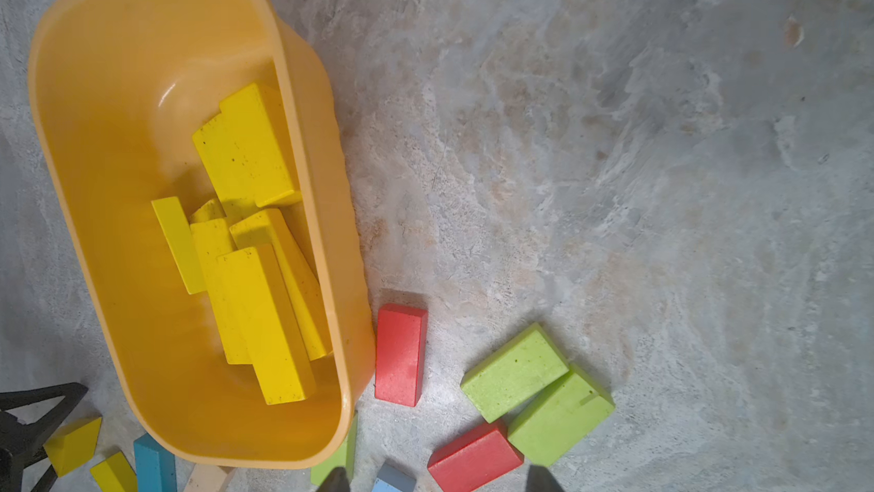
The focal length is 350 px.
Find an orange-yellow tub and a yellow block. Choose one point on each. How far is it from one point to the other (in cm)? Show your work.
Orange-yellow tub: pixel (168, 33), depth ≈ 19.8 cm
Yellow block: pixel (251, 272), depth ≈ 20.0 cm
Offset in the image plane ≈ 13.5 cm
Depth offset = 20.0 − 19.8 = 0.2 cm
Distance = √(offset in the image plane² + depth offset²) = √(13.5² + 0.2²) = 13.5 cm
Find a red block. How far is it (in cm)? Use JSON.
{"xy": [478, 457], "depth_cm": 22.8}
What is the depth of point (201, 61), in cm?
22.3
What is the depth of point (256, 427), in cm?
23.3
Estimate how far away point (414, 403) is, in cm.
23.1
